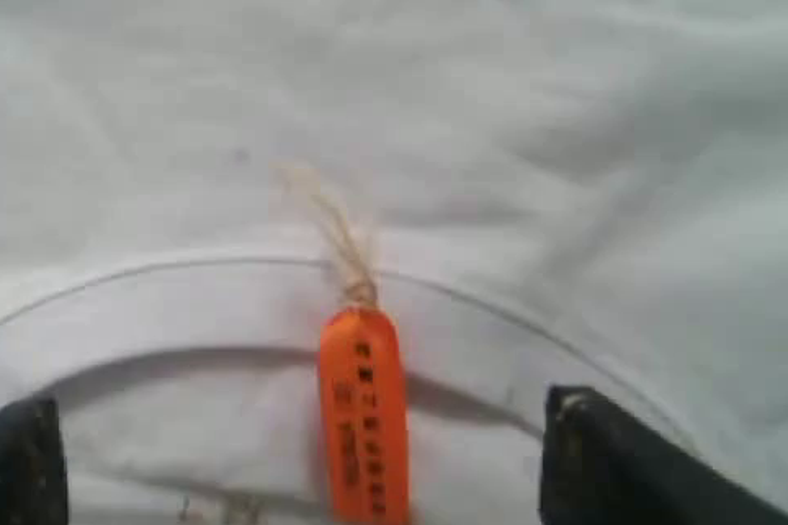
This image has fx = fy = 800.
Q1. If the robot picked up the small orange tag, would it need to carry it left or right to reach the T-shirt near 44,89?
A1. left

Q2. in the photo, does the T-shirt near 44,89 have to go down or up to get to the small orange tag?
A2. down

